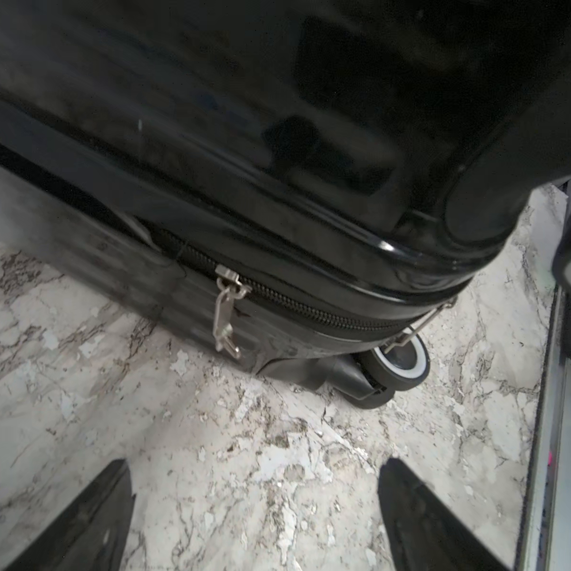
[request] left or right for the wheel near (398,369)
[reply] That's right.
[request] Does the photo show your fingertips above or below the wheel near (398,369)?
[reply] The fingertips appear below the wheel near (398,369) in the photo.
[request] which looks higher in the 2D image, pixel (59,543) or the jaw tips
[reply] The jaw tips are higher in the 2D image.
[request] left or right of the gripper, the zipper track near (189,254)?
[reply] Left for the zipper track near (189,254).
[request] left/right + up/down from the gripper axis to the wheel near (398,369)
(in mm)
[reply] Move 97 mm right and 48 mm down.
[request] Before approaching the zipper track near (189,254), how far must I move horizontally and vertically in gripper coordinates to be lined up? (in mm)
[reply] It's 22 mm left and 44 mm up.
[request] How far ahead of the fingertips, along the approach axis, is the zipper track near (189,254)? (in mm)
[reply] The zipper track near (189,254) is 51 mm ahead.
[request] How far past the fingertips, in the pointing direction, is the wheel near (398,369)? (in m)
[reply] 0.100 m from the fingertips.
